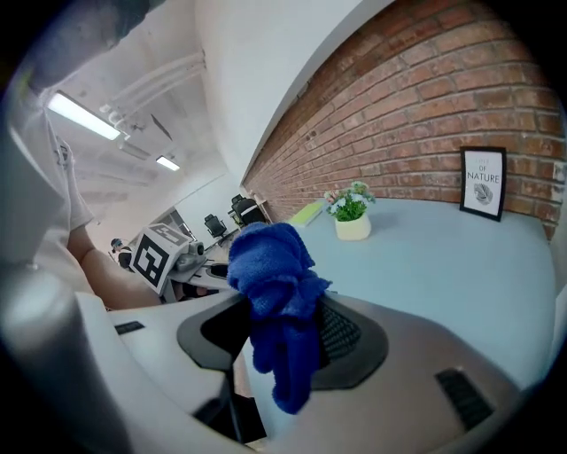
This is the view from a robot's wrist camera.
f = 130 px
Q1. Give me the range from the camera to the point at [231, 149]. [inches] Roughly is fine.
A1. 89 inches

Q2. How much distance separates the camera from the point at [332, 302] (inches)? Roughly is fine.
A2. 3 inches

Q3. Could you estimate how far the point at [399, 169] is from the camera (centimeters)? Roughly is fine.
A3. 43 centimeters

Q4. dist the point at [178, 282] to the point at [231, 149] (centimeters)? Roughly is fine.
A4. 276 centimeters

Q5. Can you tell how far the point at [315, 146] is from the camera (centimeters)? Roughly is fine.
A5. 78 centimeters

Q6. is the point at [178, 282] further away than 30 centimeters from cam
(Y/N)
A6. N

